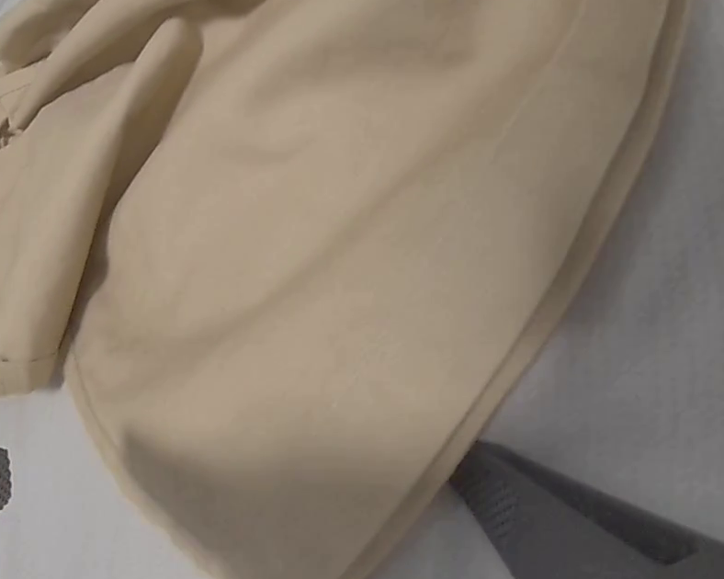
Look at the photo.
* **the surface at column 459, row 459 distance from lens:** 8.5 centimeters
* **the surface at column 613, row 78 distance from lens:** 8.0 centimeters
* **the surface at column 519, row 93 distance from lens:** 9.2 centimeters
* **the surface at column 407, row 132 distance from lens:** 10.4 centimeters
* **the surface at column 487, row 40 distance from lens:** 9.8 centimeters
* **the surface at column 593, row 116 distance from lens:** 8.2 centimeters
